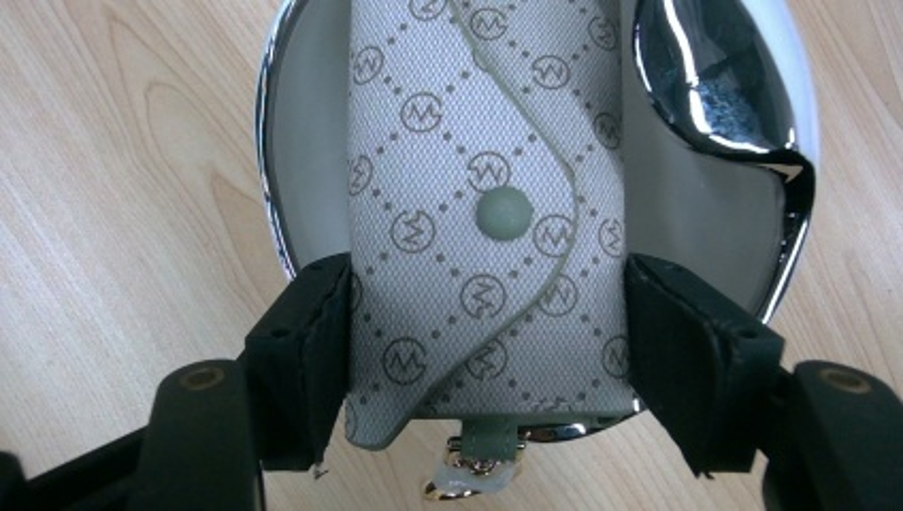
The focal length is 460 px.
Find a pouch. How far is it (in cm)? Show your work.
Pixel: (484, 213)
Edges: (352, 226), (622, 220)
Size in pixels = √((622 - 352)² + (226 - 220)²) = 270 px
True size ≈ 4.8 cm
Depth = focal length · true size / size in pixels = 460 · 4.8 / 270 = 8.2 cm
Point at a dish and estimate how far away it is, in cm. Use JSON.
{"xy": [275, 160], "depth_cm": 11.7}
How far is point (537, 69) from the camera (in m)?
0.084
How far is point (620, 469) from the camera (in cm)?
20.9
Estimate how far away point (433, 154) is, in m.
0.079
